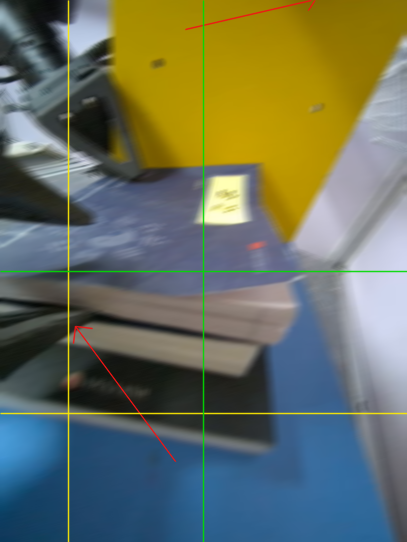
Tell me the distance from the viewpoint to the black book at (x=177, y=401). 0.100 metres
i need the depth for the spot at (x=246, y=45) 0.169 metres
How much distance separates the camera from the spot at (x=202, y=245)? 0.117 metres
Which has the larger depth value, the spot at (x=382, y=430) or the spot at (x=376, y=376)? The spot at (x=376, y=376)
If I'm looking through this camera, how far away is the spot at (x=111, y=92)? 0.181 metres
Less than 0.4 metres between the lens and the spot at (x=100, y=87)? Yes
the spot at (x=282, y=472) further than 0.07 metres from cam Yes
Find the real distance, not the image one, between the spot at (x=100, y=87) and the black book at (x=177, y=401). 0.224 metres
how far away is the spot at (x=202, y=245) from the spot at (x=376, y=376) 0.347 metres
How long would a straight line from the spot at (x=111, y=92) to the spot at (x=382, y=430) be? 0.444 metres
